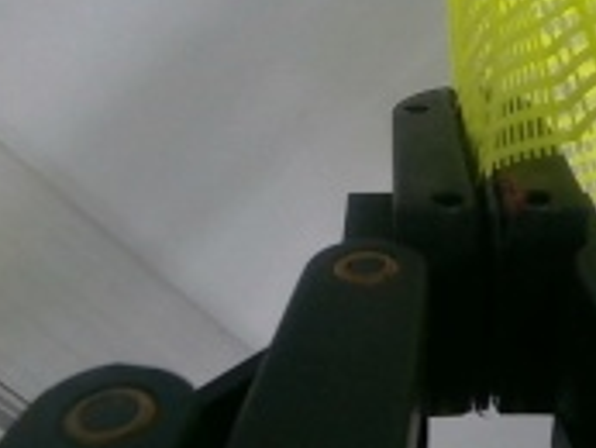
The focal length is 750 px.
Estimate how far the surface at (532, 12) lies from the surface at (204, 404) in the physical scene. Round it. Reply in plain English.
The actual distance between the surface at (204, 404) and the surface at (532, 12) is close to 0.06 m.
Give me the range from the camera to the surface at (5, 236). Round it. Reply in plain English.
In this image, the depth of the surface at (5, 236) is roughly 0.17 m.
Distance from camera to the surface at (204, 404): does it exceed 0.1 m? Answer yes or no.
No
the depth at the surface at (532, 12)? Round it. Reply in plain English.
In camera coordinates, the surface at (532, 12) has a depth of 0.09 m.
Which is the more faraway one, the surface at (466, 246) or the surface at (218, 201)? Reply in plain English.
From the camera's viewpoint, the farther of the surface at (466, 246) and the surface at (218, 201) is the surface at (218, 201).
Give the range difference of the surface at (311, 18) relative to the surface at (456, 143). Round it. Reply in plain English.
From the viewpoint, the surface at (311, 18) is farther than the surface at (456, 143) by approximately 0.06 m.
